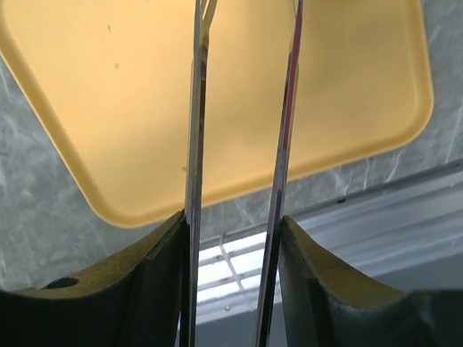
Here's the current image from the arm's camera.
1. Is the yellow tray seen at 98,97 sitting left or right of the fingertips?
left
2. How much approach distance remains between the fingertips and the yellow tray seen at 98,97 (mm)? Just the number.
152
